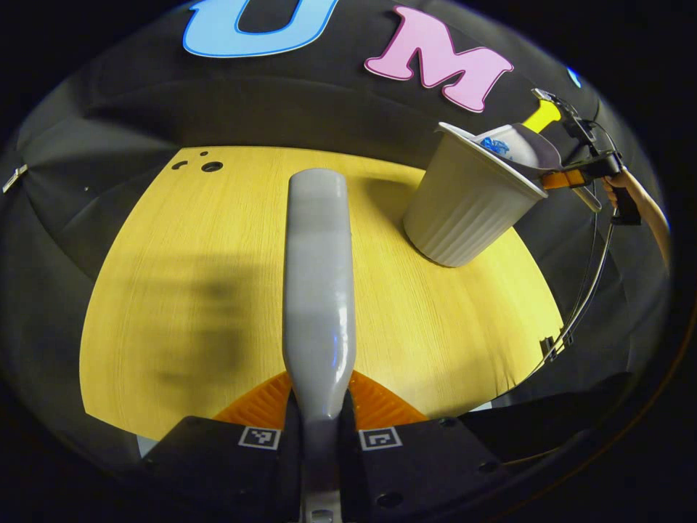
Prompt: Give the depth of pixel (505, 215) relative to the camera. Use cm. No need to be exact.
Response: I'd estimate 28 cm.

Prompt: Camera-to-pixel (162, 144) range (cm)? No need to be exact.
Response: 41 cm.

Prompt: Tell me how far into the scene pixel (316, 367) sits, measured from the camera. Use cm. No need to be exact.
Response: About 9 cm from the camera.

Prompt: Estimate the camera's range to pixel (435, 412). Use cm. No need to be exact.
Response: Approximately 25 cm.

